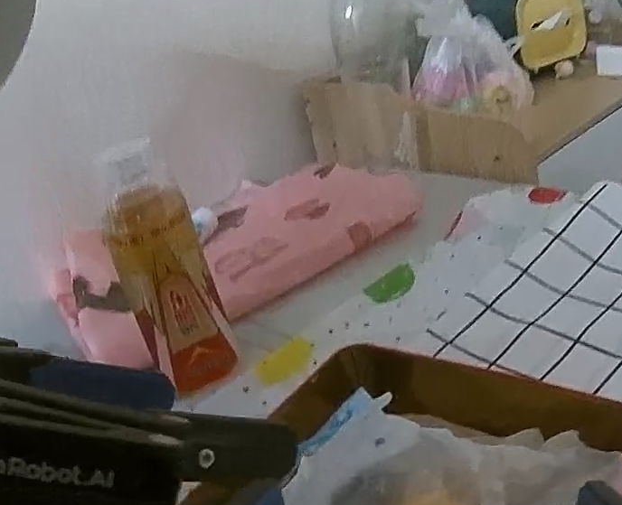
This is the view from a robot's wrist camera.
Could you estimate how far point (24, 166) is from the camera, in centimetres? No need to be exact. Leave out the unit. 69
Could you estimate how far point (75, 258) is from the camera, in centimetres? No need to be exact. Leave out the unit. 68
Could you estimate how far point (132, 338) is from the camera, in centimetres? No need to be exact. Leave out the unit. 55
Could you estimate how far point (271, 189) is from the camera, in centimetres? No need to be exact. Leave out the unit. 81
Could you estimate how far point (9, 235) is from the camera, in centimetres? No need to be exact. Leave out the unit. 69
